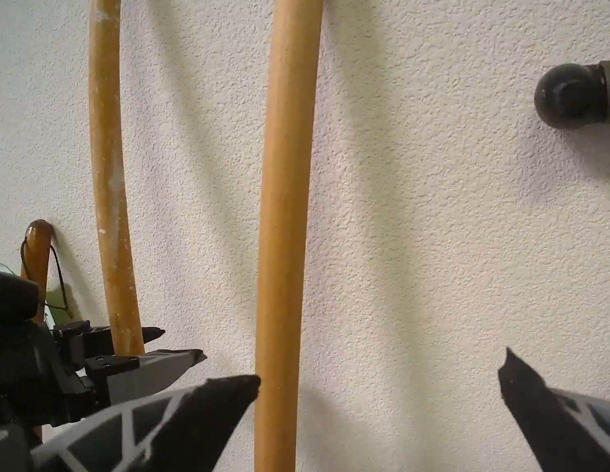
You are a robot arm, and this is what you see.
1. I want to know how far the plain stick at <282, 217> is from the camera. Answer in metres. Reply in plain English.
It's about 0.260 metres away.
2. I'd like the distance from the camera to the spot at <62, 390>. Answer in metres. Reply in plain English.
Looks like 0.260 metres.
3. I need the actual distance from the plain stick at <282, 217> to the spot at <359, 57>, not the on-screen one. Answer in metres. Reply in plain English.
roughly 0.126 metres
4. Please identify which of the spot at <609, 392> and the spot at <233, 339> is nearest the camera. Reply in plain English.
The spot at <609, 392> is the nearer one.
